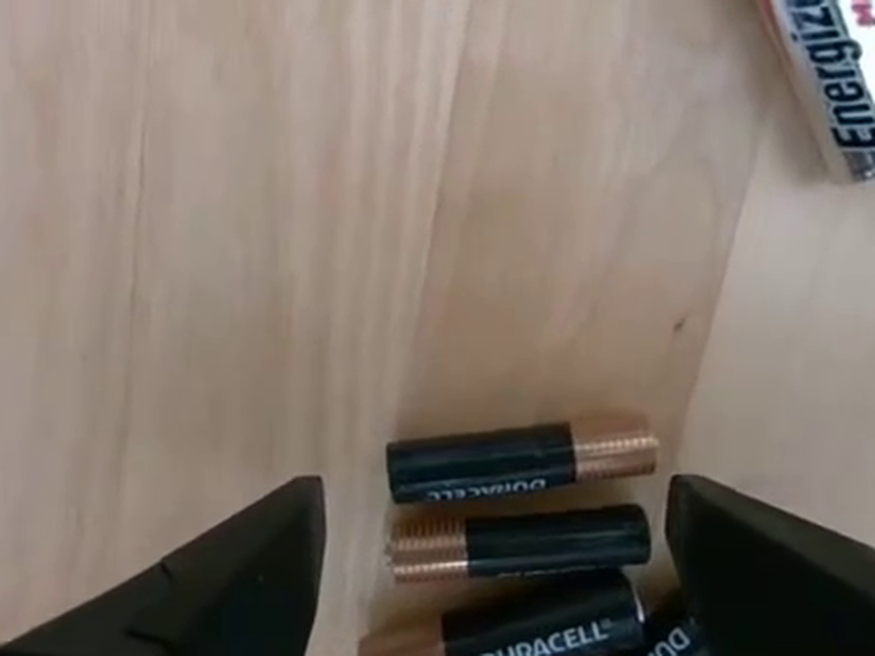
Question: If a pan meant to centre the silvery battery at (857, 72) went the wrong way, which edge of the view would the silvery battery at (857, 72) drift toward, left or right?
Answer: right

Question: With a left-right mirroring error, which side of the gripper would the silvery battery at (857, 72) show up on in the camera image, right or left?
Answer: left

